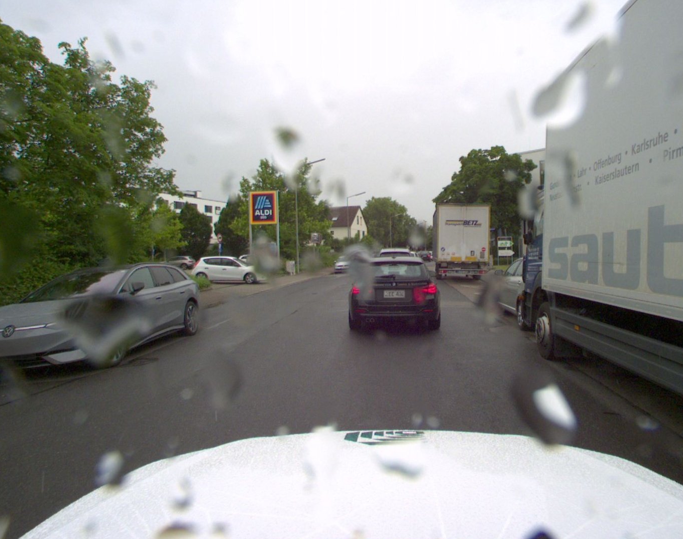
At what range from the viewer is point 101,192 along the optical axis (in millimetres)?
14572

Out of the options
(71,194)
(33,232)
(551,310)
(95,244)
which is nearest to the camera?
(551,310)

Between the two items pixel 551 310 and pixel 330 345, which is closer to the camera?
pixel 551 310

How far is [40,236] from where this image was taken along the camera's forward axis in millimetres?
12597

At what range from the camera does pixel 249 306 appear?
1571 cm

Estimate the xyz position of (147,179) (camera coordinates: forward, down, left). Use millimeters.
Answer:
(18412, -3304, 7029)

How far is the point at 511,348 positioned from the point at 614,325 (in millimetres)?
2296

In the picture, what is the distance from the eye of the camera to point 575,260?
5.24 meters

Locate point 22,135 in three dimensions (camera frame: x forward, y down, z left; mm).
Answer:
(12676, -3313, 7881)

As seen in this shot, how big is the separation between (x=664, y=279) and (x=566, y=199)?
2299 mm

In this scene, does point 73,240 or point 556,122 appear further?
point 73,240

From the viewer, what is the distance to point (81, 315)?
7.06 m

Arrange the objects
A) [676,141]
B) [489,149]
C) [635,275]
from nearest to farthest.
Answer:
[676,141]
[635,275]
[489,149]

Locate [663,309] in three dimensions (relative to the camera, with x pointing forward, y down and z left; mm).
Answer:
(3489, 297, -2421)

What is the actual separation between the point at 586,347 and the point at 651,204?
6.76ft

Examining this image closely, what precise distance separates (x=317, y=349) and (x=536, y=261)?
12.1 ft

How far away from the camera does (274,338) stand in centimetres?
895

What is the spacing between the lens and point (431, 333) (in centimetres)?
864

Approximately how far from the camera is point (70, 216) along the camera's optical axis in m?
15.1

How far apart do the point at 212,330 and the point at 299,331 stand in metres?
2.42

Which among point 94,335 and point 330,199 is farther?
point 330,199

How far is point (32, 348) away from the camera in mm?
6758

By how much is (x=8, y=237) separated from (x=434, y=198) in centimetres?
4897
